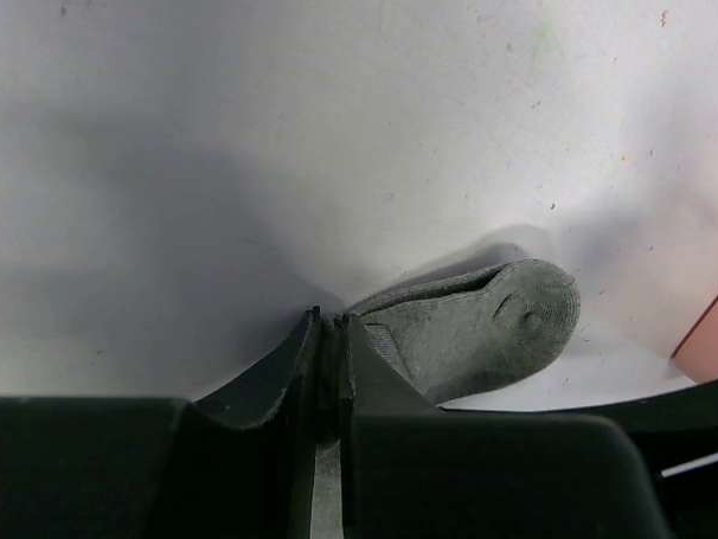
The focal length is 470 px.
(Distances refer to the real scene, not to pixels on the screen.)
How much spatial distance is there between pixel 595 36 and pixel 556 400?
0.837 ft

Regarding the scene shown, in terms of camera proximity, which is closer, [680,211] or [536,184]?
[536,184]

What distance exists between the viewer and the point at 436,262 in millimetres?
172

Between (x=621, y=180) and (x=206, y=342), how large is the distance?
19.4 cm

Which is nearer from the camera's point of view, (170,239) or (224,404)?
(224,404)

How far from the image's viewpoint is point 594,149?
189 millimetres

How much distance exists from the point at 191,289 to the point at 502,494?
107 mm

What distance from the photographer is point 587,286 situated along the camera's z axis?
0.836 feet

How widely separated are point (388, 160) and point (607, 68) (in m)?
0.10

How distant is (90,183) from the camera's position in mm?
95

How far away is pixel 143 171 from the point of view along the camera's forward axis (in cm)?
10.0

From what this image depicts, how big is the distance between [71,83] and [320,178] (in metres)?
0.06

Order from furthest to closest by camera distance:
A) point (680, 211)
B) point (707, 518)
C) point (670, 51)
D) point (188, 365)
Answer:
point (680, 211)
point (670, 51)
point (707, 518)
point (188, 365)

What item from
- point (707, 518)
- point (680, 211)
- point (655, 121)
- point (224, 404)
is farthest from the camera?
point (680, 211)

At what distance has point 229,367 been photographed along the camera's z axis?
0.14 metres

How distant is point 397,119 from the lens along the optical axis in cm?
12.9

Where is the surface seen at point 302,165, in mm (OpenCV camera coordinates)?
(-15, -27, 120)

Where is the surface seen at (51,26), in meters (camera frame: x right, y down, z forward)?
(-0.054, -0.042, 0.079)

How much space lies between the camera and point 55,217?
95 millimetres

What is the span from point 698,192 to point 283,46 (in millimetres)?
272

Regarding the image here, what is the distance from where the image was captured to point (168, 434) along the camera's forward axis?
0.03 m

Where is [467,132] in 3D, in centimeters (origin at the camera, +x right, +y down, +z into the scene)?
(3.4, -4.3, 14.6)

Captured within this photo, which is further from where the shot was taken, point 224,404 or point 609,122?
point 609,122
